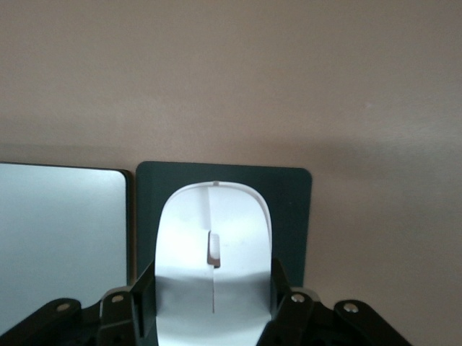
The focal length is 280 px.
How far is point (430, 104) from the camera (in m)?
0.243
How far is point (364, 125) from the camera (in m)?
0.248
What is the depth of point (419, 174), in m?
0.251
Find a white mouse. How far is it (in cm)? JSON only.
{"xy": [212, 262], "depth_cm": 12.8}
